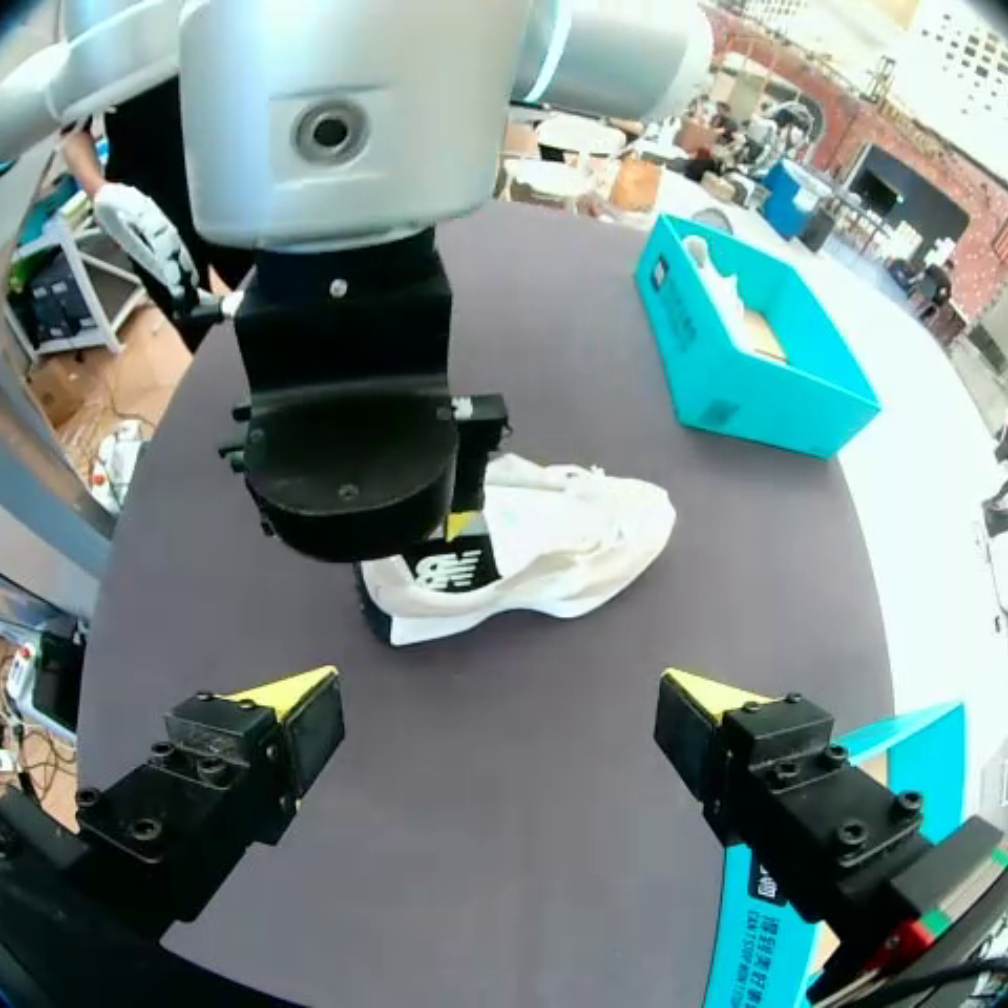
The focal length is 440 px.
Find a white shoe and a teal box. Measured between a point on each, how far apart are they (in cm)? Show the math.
White shoe: at (576, 534), depth ≈ 34.5 cm
Teal box: at (809, 404), depth ≈ 45.7 cm
Gap in the image plane ≈ 37.4 cm
Depth gap = 45.7 − 34.5 = 11.2 cm
Total distance = √(gap in the image plane² + depth gap²) = √(37.4² + 11.2²) = 39.0 cm
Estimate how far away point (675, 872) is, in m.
0.288
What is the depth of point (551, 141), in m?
1.384
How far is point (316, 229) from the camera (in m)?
0.079
